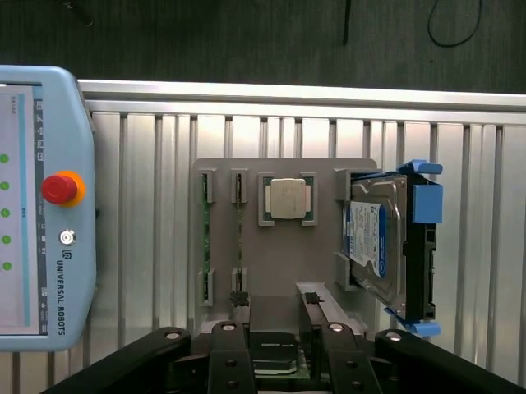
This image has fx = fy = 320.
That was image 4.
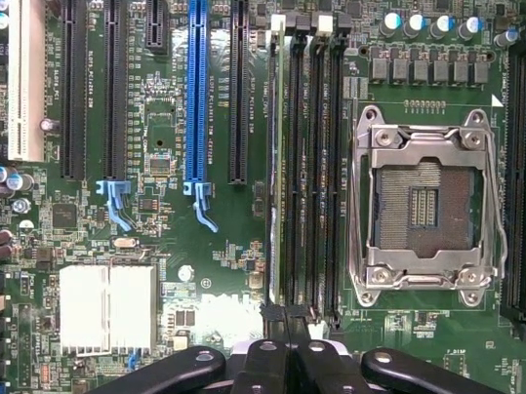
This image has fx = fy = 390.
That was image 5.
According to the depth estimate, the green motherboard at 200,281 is 0.20 metres from the camera.
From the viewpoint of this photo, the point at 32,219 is 0.20 metres away.
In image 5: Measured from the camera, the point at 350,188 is 0.20 metres away.
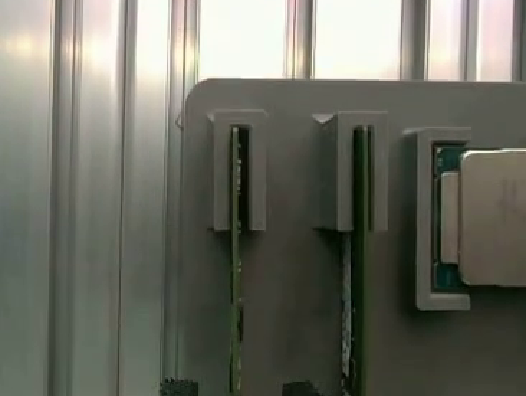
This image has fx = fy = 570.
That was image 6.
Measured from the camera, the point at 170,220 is 0.19 metres away.
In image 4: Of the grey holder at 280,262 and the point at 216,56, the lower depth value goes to the grey holder at 280,262.
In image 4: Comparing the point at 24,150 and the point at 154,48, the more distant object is the point at 154,48.
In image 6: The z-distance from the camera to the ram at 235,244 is 0.16 metres.
